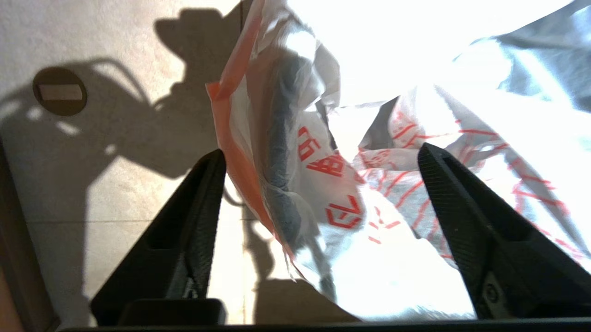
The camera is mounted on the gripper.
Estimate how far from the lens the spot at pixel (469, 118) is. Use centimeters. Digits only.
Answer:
23.7
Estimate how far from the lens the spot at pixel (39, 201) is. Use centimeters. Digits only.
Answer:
42.8
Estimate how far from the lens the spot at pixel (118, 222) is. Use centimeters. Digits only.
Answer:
45.4
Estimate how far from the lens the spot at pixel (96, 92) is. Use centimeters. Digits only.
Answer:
38.1
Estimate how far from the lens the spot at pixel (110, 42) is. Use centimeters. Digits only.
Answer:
36.1
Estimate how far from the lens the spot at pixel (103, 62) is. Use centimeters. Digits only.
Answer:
36.9
